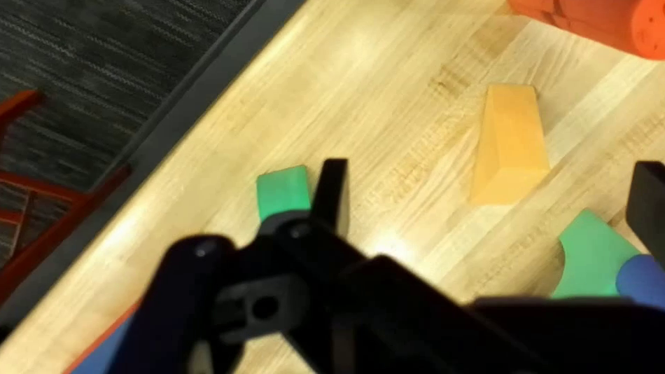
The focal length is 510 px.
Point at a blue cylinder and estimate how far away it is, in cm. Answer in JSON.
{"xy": [652, 283], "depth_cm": 35.0}
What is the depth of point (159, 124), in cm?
135.2
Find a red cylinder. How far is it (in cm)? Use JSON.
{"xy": [600, 10], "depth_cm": 25.7}
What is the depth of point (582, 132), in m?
0.425
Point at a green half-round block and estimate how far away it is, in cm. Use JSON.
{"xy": [283, 192], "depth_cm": 36.8}
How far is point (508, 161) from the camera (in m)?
0.363
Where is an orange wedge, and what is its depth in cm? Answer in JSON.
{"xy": [512, 143], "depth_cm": 37.1}
